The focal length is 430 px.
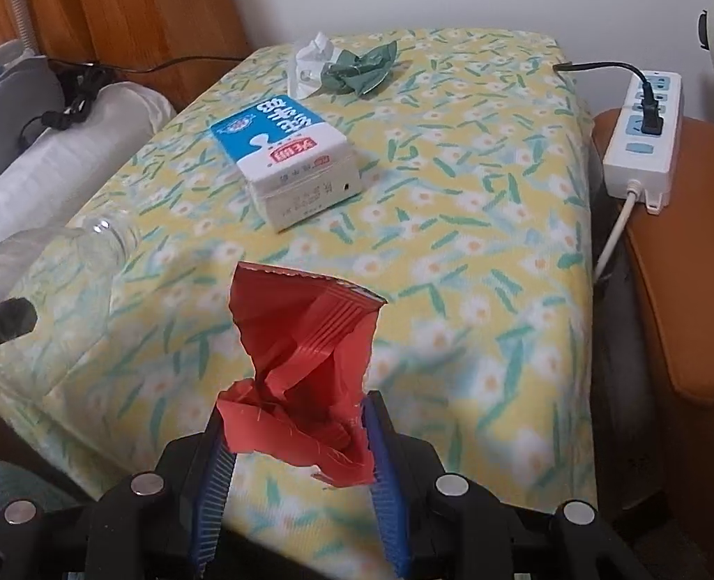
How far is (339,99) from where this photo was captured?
0.36 m

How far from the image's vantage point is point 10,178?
1.063 feet

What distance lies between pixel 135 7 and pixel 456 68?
0.38m

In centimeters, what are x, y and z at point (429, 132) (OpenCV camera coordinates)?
(5.5, -11.5, 29.9)

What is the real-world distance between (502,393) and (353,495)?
72 millimetres

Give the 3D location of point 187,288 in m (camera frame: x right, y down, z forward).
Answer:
(-0.098, -0.001, 0.237)

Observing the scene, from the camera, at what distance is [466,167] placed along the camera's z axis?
263 mm

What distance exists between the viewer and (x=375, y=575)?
13.6cm

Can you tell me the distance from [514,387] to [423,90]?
0.28 meters

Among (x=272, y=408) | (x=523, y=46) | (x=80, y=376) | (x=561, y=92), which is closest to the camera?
(x=272, y=408)

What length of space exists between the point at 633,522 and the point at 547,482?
1.822 feet

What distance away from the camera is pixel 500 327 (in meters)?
0.18

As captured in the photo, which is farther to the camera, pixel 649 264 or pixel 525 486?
pixel 649 264

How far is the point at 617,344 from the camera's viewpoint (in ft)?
1.91

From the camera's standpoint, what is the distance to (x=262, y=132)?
259mm

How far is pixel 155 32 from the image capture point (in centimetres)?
40.2

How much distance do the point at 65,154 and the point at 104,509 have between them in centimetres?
42.3

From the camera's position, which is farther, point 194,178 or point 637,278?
point 194,178

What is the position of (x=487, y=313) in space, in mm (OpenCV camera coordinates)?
(60, 10, 191)

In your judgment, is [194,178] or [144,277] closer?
[144,277]

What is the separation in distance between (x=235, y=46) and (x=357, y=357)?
0.57m

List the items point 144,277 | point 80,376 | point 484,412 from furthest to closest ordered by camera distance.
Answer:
1. point 144,277
2. point 80,376
3. point 484,412

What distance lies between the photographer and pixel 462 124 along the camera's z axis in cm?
29.9
